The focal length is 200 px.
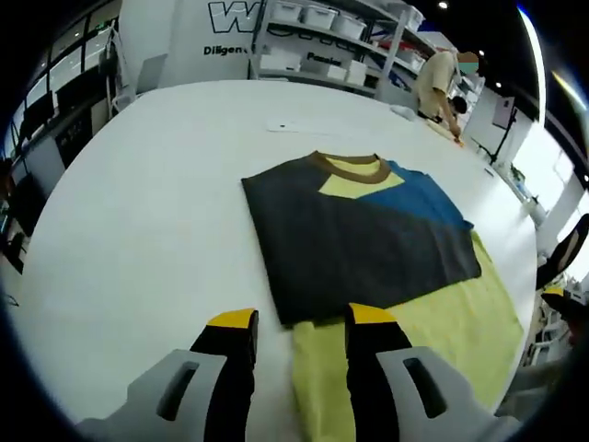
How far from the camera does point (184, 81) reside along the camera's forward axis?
4.031 ft

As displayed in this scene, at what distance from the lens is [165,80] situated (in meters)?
1.120
